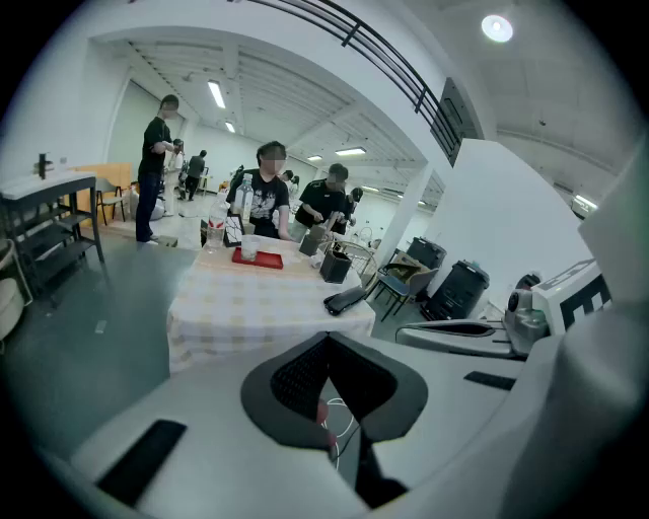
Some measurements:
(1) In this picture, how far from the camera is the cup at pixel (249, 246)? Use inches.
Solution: About 20.1 inches
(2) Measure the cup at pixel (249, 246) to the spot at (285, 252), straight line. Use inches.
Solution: About 9.5 inches
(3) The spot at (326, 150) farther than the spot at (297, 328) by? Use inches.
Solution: About 156.6 inches
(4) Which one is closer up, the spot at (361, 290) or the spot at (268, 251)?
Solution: The spot at (361, 290)
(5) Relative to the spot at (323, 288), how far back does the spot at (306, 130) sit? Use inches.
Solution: About 106.3 inches
